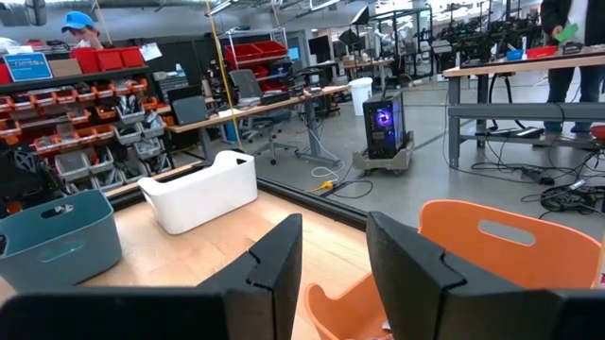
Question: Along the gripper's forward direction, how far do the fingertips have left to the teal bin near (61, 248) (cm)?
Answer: 24.1 centimeters.

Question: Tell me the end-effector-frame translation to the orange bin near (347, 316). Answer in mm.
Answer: Shift 26 millimeters to the right, 154 millimeters down and 107 millimeters forward.

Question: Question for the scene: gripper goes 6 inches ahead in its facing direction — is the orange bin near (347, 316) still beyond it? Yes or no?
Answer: no

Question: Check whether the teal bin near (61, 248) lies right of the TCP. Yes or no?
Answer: no

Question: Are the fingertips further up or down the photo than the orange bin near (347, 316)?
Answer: In the photo, the fingertips appear further up.

